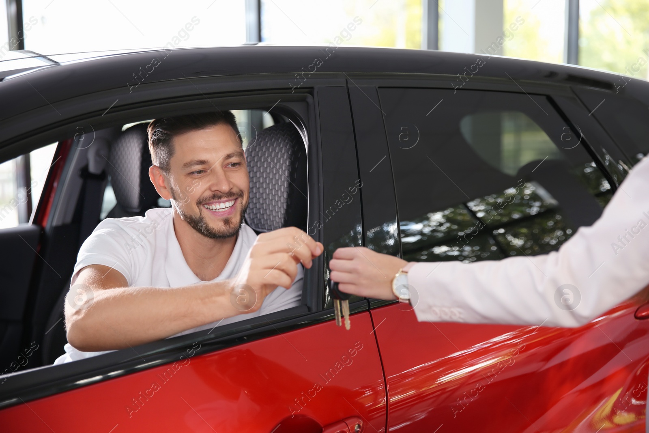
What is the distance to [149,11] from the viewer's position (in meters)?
3.61

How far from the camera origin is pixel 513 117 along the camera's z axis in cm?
138

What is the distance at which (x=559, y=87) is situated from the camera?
1416 millimetres

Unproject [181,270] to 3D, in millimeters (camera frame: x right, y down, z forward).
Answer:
(-376, 142, 1325)

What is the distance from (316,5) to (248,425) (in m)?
4.31

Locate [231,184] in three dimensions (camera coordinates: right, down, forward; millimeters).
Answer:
(-236, -82, 1275)

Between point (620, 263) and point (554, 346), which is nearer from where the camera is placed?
point (620, 263)

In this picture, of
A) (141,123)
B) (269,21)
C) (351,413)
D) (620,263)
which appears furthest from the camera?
(269,21)

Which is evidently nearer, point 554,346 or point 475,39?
point 554,346

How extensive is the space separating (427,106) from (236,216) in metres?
0.55

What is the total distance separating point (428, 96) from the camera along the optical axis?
3.96 ft

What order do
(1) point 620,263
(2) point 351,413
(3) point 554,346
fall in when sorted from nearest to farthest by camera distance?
(1) point 620,263, (2) point 351,413, (3) point 554,346

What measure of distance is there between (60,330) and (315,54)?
1.13m

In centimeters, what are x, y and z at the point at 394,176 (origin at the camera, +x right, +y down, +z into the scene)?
(15, -9, 111)

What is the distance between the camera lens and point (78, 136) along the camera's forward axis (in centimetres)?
96

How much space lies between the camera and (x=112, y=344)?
937 millimetres

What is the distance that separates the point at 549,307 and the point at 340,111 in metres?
0.56

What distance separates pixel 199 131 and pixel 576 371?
109 cm

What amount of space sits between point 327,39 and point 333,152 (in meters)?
3.80

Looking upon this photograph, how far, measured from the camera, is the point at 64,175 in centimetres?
176

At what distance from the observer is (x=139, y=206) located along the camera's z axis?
1666 mm

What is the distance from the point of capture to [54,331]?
1.55 metres

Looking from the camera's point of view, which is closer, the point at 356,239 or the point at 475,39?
the point at 356,239
